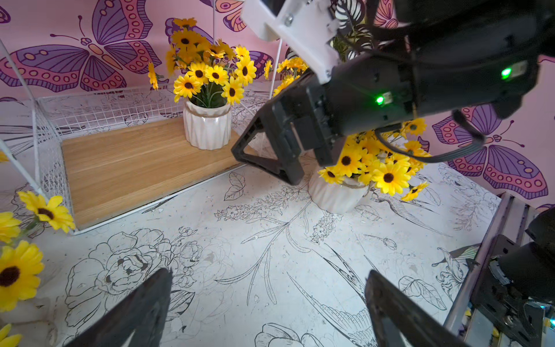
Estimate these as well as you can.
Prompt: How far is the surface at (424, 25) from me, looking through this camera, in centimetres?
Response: 10.6 centimetres

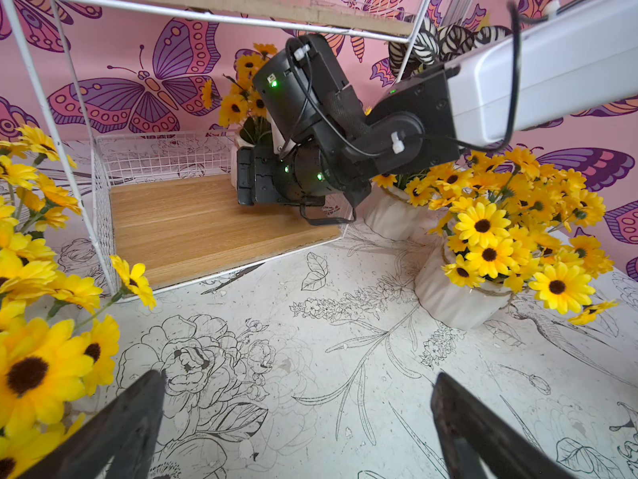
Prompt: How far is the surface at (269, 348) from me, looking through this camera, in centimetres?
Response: 27.1 centimetres

